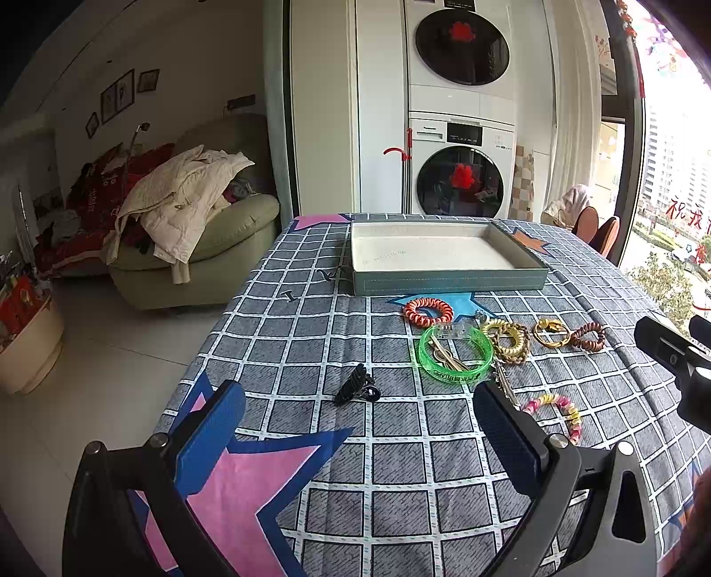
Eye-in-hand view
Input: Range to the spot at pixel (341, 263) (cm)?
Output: 42.8 centimeters
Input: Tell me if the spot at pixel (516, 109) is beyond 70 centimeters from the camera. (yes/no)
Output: yes
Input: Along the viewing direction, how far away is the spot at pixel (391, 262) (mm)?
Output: 422 millimeters
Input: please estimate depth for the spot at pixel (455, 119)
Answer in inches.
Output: 44.0 inches
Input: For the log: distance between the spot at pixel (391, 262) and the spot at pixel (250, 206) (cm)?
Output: 84.6 centimeters
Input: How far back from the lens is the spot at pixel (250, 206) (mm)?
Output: 1019 millimeters
